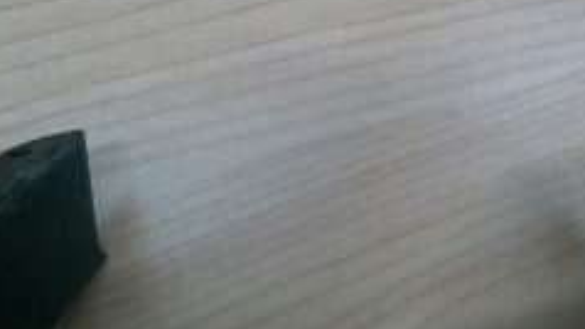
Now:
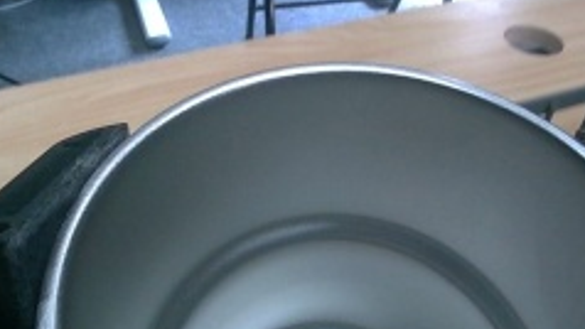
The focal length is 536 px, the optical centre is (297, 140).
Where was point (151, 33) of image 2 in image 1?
out of view
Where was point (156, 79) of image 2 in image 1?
out of view
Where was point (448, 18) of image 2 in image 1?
out of view
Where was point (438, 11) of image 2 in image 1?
out of view
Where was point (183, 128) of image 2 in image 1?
moved
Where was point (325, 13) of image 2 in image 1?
out of view
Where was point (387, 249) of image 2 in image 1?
out of view
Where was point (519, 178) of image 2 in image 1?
moved
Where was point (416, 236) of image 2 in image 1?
out of view
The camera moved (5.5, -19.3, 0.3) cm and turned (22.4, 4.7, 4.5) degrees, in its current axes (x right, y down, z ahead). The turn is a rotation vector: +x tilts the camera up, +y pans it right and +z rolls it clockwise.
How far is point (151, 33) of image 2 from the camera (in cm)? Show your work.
Match in image 1: out of view, so can't triangulate
Depth: about 153.1 cm
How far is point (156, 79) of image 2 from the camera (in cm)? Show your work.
Match in image 1: out of view, so can't triangulate
Depth: about 40.3 cm
